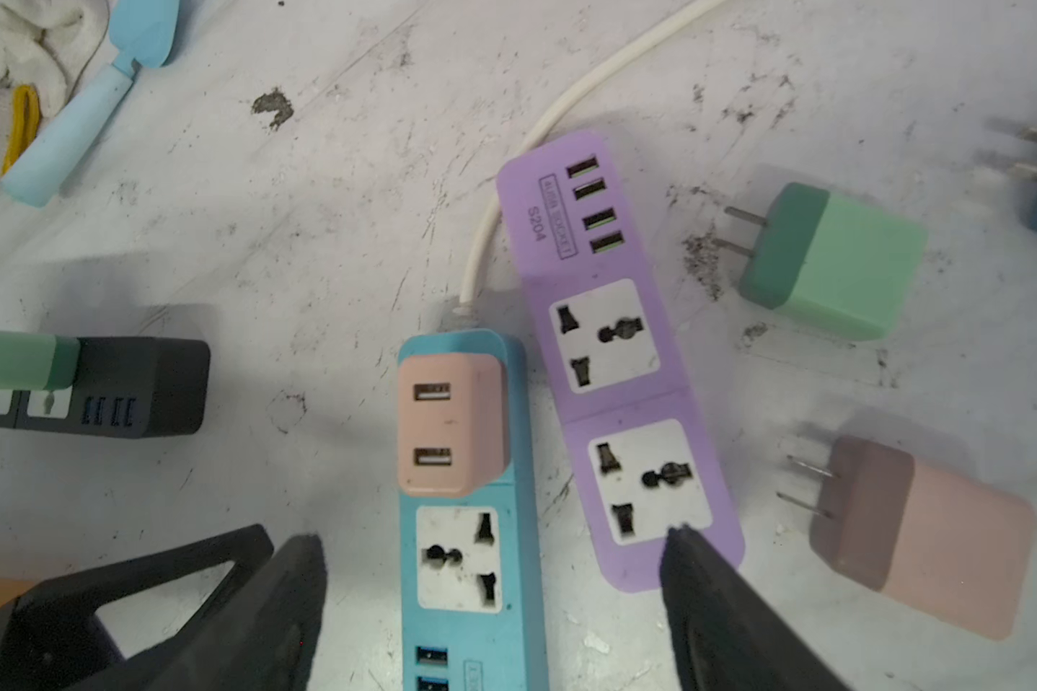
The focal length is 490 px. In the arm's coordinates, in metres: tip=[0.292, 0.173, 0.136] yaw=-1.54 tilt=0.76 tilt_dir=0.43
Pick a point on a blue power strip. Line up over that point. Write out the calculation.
Blue power strip: at (462, 670)
Going straight down, the gripper lands at: (568, 482)
Offset right in the picture ~ -0.042 m
Offset up in the picture ~ -0.062 m
Picture right, in the arm's axes = (cos(yaw), sin(yaw)) = (cos(-1.54), sin(-1.54)) = (0.031, -1.000)
Picture up, in the arm's axes = (-sin(yaw), cos(yaw)) = (1.000, 0.031)
Move = offset right * picture right + offset up * picture up = -0.042 * (0.031, -1.000) + (-0.062) * (1.000, 0.031) = (-0.063, 0.040) m
New position = tip + move = (0.292, 0.173) + (-0.063, 0.040) = (0.229, 0.213) m
Distance to move = sqrt((-0.063)**2 + 0.040**2) = 0.075 m
Lined up before the move (within 0.02 m)? 0.075 >= 0.02, so no
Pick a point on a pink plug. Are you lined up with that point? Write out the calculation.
Pink plug: at (451, 417)
Going straight down, the gripper lands at: (568, 482)
Offset right in the picture ~ -0.026 m
Offset up in the picture ~ 0.023 m
Picture right, in the arm's axes = (cos(yaw), sin(yaw)) = (cos(-1.54), sin(-1.54)) = (0.031, -1.000)
Picture up, in the arm's axes = (-sin(yaw), cos(yaw)) = (1.000, 0.031)
Move = offset right * picture right + offset up * picture up = -0.026 * (0.031, -1.000) + 0.023 * (1.000, 0.031) = (0.022, 0.027) m
New position = tip + move = (0.292, 0.173) + (0.022, 0.027) = (0.314, 0.200) m
Distance to move = sqrt(0.022**2 + 0.027**2) = 0.035 m
Lined up (within 0.02 m)? 0.035 >= 0.02, so no
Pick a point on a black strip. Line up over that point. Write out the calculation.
Black strip: at (141, 389)
Going straight down, the gripper lands at: (568, 482)
Offset right in the picture ~ -0.217 m
Offset up in the picture ~ 0.033 m
Picture right, in the arm's axes = (cos(yaw), sin(yaw)) = (cos(-1.54), sin(-1.54)) = (0.031, -1.000)
Picture up, in the arm's axes = (-sin(yaw), cos(yaw)) = (1.000, 0.031)
Move = offset right * picture right + offset up * picture up = -0.217 * (0.031, -1.000) + 0.033 * (1.000, 0.031) = (0.026, 0.218) m
New position = tip + move = (0.292, 0.173) + (0.026, 0.218) = (0.318, 0.391) m
Distance to move = sqrt(0.026**2 + 0.218**2) = 0.220 m
Lined up before the move (within 0.02 m)? 0.220 >= 0.02, so no
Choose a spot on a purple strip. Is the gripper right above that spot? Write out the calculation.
Purple strip: at (621, 362)
Going straight down, the gripper lands at: (568, 482)
Offset right in the picture ~ 0.020 m
Offset up in the picture ~ 0.040 m
Picture right, in the arm's axes = (cos(yaw), sin(yaw)) = (cos(-1.54), sin(-1.54)) = (0.031, -1.000)
Picture up, in the arm's axes = (-sin(yaw), cos(yaw)) = (1.000, 0.031)
Move = offset right * picture right + offset up * picture up = 0.020 * (0.031, -1.000) + 0.040 * (1.000, 0.031) = (0.041, -0.019) m
New position = tip + move = (0.292, 0.173) + (0.041, -0.019) = (0.333, 0.154) m
Distance to move = sqrt(0.041**2 + (-0.019)**2) = 0.045 m
Lined up (within 0.02 m)? 0.045 >= 0.02, so no
